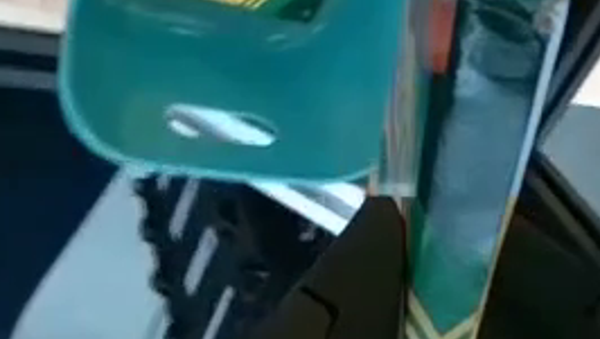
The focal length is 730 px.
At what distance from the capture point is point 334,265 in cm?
8.1

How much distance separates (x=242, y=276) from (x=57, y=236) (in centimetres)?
25.3

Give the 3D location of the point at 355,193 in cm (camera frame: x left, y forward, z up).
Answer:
(-1.7, 22.1, -0.7)

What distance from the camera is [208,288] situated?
1.332 ft

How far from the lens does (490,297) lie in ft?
0.270

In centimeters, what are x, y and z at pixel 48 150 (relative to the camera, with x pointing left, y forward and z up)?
(17.2, 52.6, 1.5)

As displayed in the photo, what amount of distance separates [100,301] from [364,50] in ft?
5.271

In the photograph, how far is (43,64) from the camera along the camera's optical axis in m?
0.231

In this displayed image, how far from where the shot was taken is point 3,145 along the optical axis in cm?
50.8

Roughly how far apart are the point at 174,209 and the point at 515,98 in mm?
414

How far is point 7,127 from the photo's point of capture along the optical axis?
1.661ft

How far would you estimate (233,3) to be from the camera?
22.3 centimetres

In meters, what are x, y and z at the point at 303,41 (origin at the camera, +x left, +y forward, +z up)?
(-0.002, 0.235, 0.041)

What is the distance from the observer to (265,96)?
0.742 ft

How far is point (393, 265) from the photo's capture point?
0.082 metres
